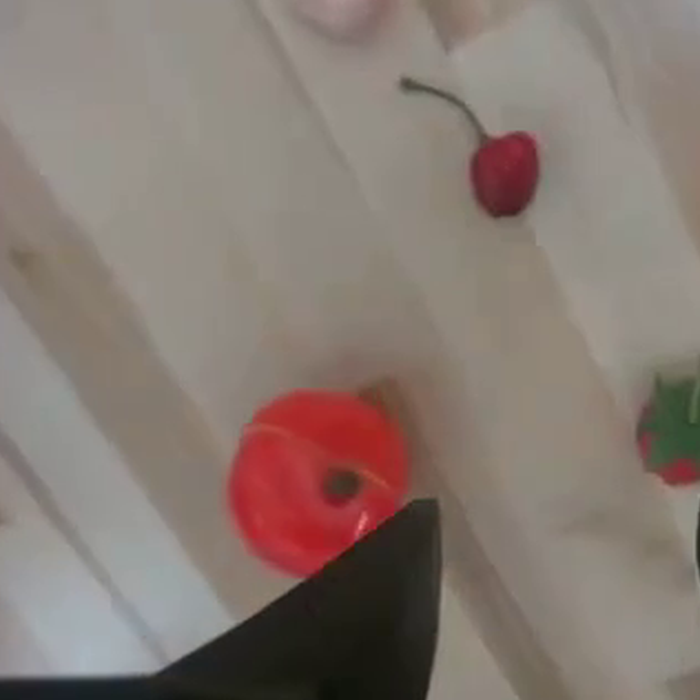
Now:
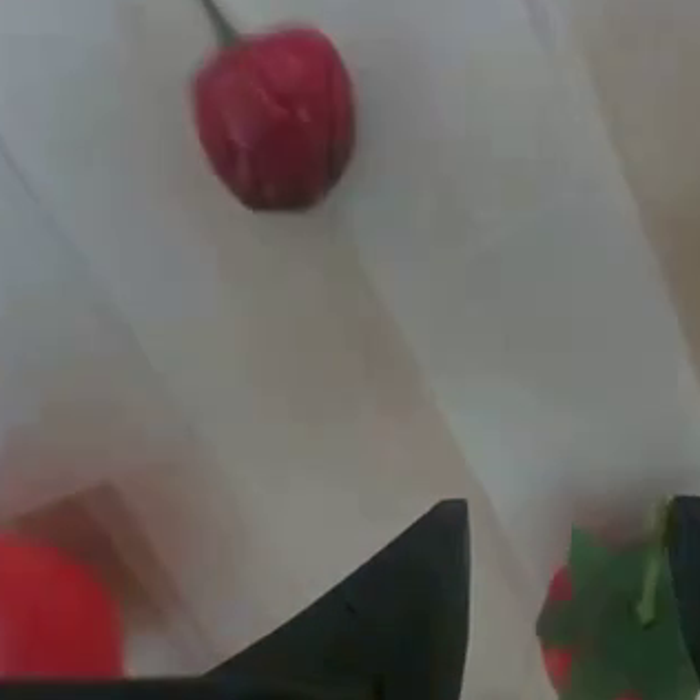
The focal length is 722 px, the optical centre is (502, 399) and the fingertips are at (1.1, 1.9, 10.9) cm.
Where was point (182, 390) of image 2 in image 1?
[440, 318]
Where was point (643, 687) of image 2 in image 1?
[691, 456]
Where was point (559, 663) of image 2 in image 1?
[642, 444]
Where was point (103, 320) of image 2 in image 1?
[400, 281]
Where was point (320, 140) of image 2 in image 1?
[526, 184]
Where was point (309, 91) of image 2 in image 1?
[523, 163]
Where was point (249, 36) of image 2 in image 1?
[494, 136]
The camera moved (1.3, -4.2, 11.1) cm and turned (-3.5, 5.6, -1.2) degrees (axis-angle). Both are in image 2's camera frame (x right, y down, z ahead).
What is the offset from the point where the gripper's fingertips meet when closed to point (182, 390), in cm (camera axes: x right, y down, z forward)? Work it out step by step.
In image 1: (440, 318)
Lens distortion: small
With the camera's turn undone = (440, 318) rotated by (3.5, -5.6, 1.2) degrees = (369, 269)
Shift in x = 369 - 182 = 187 px
Pixels from centre = 369 - 502 = -133 px
Depth = (focal length * move right - pixels from centre * move ahead) / shift = (722 * 1.3 - (-133) * 11.1) / 187 = (938.6 - (-1476.3)) / 187 = 2414.9 / 187 = 12.9 cm
Right of the camera = (x - centre x) * depth / focal length = (182 - 502) * 12.9 / 722 = -5.7 cm
Down from the camera = (y - centre y) * depth / focal length = (390 - 399) * 12.9 / 722 = -0.2 cm
From the fingertips = (right, down, depth) - fingertips = (-5.7, -0.2, 12.9) - (1.1, 1.9, 10.9) = (-6.8, -2.1, 2.0) cm
Between the fingers? no
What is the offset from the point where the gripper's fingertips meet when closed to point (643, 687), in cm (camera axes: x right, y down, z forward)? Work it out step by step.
In image 1: (691, 456)
Lens distortion: small
With the camera's turn undone = (691, 456) rotated by (3.5, -5.6, 1.2) degrees = (616, 414)
Shift in y = 414 - 687 = -273 px
Pixels from centre = 414 - 399 = 15 px
Depth = (focal length * move down - pixels from centre * move ahead) / shift = (722 * (-4.2) - 15 * 11.1) / (-273) = (-3032.4 - 166.5) / (-273) = -3198.9 / (-273) = 11.7 cm
Right of the camera = (x - centre x) * depth / focal length = (643 - 502) * 11.7 / 722 = 2.3 cm
Down from the camera = (y - centre y) * depth / focal length = (687 - 399) * 11.7 / 722 = 4.7 cm
From the fingertips = (right, down, depth) - fingertips = (2.3, 4.7, 11.7) - (1.1, 1.9, 10.9) = (1.2, 2.8, 0.8) cm
Between the fingers? no
